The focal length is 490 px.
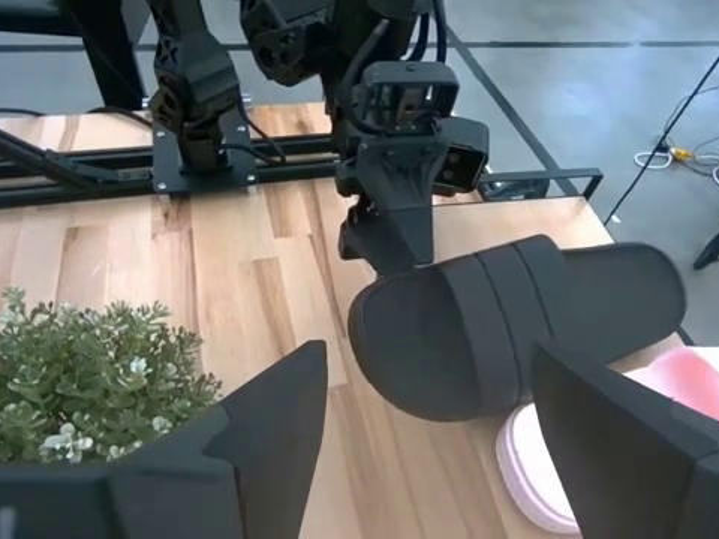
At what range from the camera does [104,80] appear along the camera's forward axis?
35.59 inches

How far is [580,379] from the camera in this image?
0.267 feet

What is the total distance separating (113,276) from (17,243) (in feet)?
0.395

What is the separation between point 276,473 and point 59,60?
9.412 feet

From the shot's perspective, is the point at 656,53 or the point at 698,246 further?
the point at 656,53

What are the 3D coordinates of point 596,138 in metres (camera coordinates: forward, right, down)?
(2.391, 1.212, -0.669)

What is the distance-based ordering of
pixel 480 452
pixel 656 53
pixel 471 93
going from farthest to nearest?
1. pixel 656 53
2. pixel 471 93
3. pixel 480 452

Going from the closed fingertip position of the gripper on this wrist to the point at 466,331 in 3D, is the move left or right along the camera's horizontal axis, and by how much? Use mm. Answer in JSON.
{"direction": "right", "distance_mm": 48}

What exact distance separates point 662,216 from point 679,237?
131 mm

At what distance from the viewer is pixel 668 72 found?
2953 mm

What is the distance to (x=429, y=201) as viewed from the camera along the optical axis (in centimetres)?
32.0

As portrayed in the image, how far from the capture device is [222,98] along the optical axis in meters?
0.547

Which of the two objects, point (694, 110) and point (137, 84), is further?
point (694, 110)

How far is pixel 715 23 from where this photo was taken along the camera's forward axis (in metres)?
3.535

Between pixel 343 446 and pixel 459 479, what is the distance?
0.357 ft

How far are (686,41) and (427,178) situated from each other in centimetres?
407.9

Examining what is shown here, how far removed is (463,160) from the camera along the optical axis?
369mm

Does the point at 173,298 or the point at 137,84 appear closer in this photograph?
the point at 173,298

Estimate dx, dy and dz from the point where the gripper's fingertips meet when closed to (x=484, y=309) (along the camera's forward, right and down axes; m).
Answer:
(0.187, 0.060, 0.005)

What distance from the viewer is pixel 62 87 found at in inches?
87.31

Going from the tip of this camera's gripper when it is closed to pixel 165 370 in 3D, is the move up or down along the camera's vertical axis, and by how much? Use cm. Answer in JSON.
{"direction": "down", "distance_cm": 3.8}

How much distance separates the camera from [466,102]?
2.520 meters

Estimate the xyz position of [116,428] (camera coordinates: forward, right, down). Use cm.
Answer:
(24.7, -12.1, 8.0)

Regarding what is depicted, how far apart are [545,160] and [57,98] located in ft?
7.198

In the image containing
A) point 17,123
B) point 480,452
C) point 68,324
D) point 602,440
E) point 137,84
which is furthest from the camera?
point 137,84

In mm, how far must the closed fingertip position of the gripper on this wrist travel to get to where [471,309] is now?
195

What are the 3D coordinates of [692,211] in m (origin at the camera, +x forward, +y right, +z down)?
(2.068, 1.495, -0.259)
